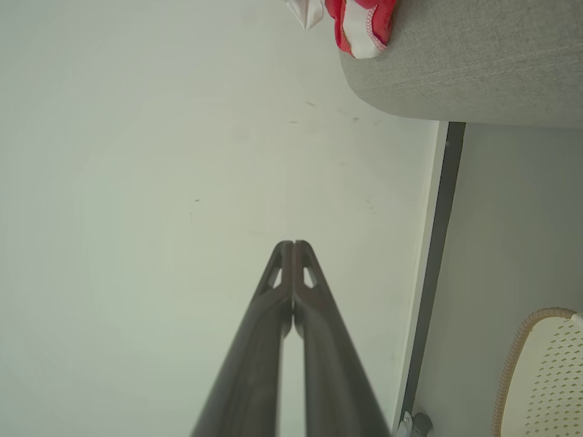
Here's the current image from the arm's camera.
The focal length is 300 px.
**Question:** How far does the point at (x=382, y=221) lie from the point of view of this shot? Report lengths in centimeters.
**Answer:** It's about 70.0 cm away.

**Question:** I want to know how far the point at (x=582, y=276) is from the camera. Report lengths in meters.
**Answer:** The camera is 0.416 m from the point at (x=582, y=276).

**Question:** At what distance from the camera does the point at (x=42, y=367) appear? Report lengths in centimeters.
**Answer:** It's about 72.5 cm away.

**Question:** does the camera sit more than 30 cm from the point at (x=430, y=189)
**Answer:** yes

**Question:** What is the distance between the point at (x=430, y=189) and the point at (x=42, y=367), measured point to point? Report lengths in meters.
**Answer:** Around 1.036 m.

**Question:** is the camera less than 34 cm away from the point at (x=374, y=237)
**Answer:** no

